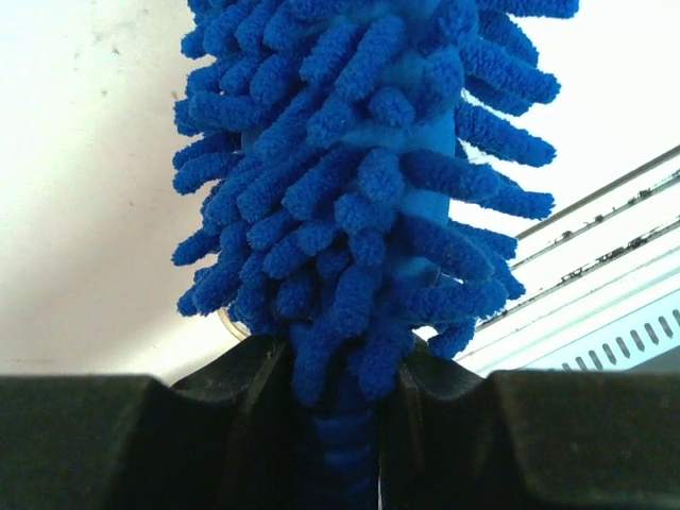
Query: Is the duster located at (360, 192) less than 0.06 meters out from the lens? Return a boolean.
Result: False
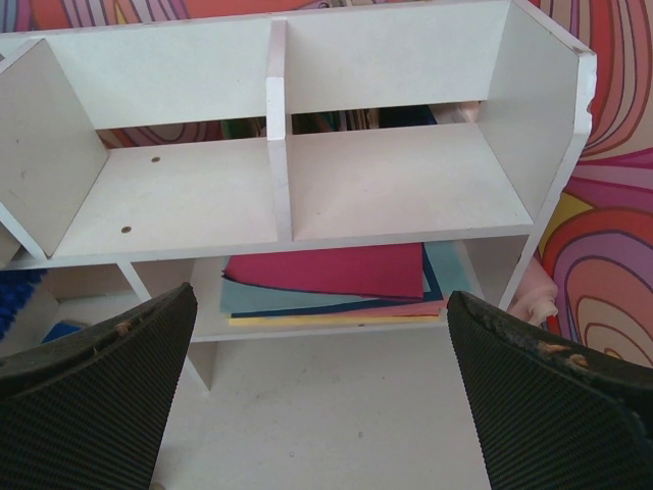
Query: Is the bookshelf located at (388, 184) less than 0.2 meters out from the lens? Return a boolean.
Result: False
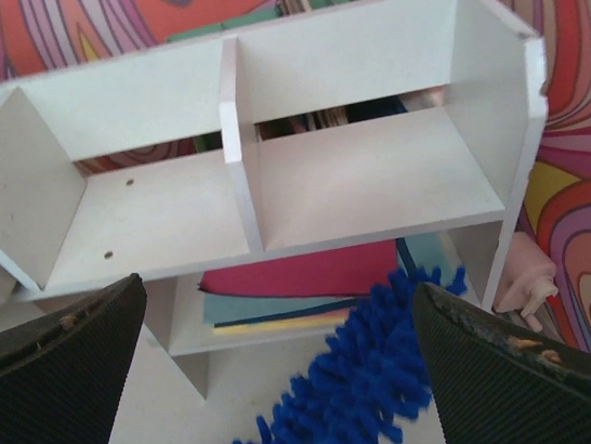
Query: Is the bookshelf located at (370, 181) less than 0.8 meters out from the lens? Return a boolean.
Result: True
